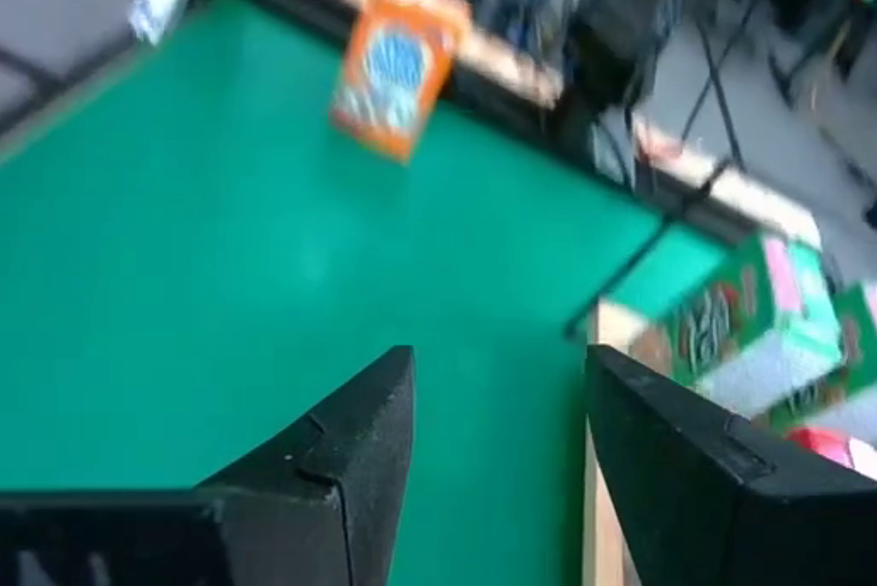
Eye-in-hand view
As shown by the wrist cam, the gripper reaches the orange box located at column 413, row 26 in aim by moving up.
Relative to the jaws, the side-to-side position of the orange box is 1.8 inches left.
